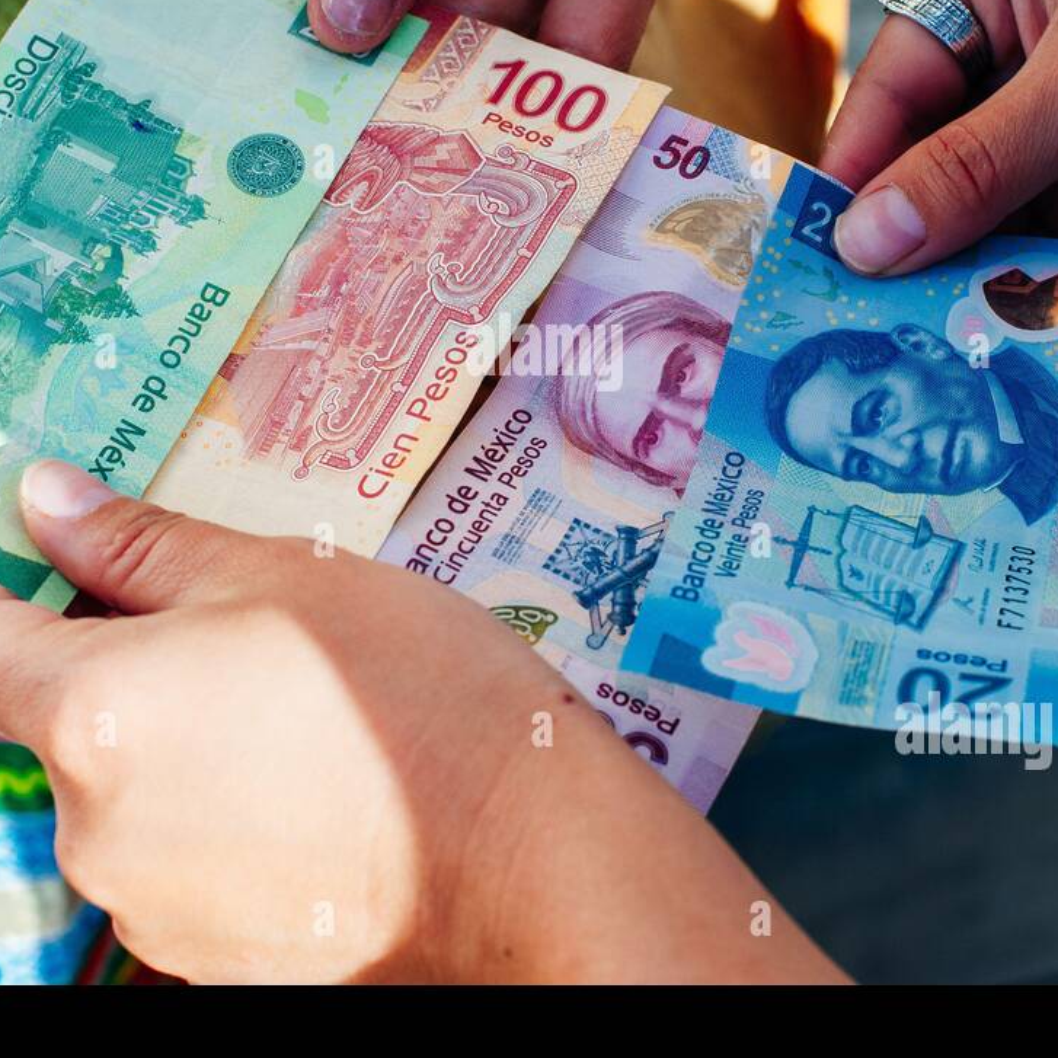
Prompt: I want to know how far the mexican banknote near <69, 236> is from the camera.
Response: Along the camera's viewing axis, the mexican banknote near <69, 236> is 42.1 cm out.

